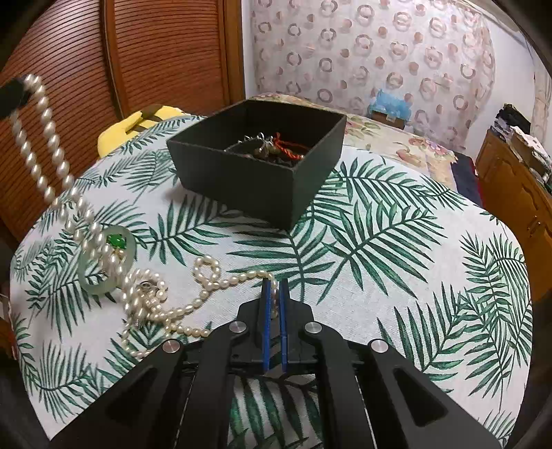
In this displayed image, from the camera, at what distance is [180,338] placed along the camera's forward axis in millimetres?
111

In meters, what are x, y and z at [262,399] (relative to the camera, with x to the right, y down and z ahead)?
(-0.007, 0.090, 0.089)

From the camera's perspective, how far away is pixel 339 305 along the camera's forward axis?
12.4cm

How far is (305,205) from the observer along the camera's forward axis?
16.7cm

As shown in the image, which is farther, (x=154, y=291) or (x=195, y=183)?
(x=195, y=183)

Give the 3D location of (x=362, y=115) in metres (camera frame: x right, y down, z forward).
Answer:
(0.810, -1.099, 1.648)

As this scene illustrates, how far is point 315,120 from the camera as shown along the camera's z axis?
20.4 centimetres

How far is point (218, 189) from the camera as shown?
17.1cm

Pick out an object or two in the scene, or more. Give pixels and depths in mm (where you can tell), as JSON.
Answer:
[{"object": "slatted wooden door", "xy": [120, 61]}, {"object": "pale green jade ring", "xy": [103, 265]}, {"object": "small-pearl strand", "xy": [222, 284]}, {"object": "black box", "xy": [262, 162], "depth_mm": 125}, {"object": "leaf-print tablecloth", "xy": [379, 276], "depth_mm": 135}]

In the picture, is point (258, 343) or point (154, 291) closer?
point (258, 343)

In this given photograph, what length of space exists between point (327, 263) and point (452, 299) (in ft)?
0.357

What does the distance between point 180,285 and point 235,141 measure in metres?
0.184

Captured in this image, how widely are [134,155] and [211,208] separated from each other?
0.717 feet

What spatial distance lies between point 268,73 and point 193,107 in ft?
4.182

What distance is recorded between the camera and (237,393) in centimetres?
9.1

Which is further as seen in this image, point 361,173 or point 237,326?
point 361,173

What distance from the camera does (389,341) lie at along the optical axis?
0.346 ft

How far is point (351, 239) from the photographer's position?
15.7cm
